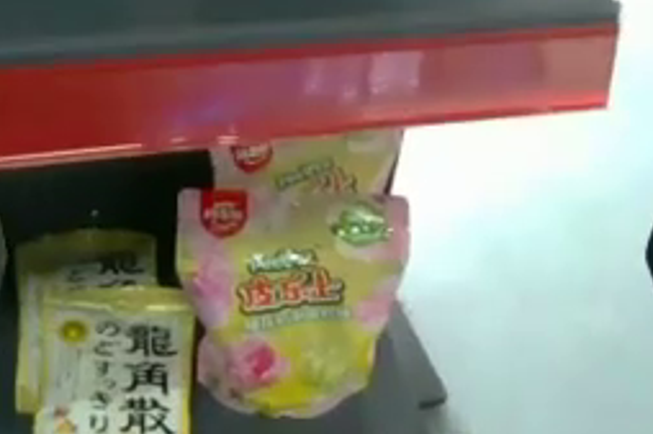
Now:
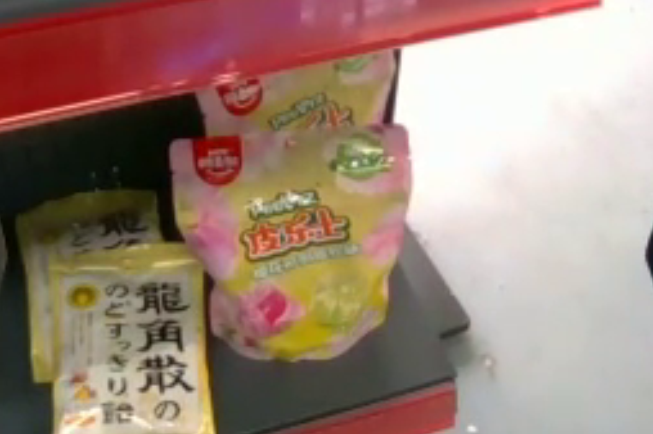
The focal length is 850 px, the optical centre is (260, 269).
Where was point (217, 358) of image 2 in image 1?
[200, 406]
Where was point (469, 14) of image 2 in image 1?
[478, 103]
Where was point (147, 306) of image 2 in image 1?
[136, 348]
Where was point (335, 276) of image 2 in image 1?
[324, 336]
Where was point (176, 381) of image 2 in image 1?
[157, 424]
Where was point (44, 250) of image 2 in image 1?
[40, 282]
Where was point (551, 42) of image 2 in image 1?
[549, 132]
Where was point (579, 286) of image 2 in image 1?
[557, 372]
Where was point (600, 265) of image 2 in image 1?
[579, 351]
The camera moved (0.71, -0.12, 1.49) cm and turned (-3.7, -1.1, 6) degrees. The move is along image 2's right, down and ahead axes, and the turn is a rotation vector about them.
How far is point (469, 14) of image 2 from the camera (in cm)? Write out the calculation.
Same point in image 1: (478, 103)
Lens distortion: small
With the camera's turn undone = (478, 103) rotated by (3.7, 1.1, -6) degrees = (477, 21)
Parallax in x = 477 - 469 = 8 px, too small to triangulate
Depth by eye ≈ 37.1 cm
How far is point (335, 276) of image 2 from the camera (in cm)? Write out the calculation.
Same point in image 1: (324, 336)
Lens distortion: small
With the camera's turn undone = (324, 336) rotated by (3.7, 1.1, -6) degrees = (344, 273)
Parallax in x = 344 - 335 = 9 px, too small to triangulate
Depth by eye ≈ 66.6 cm
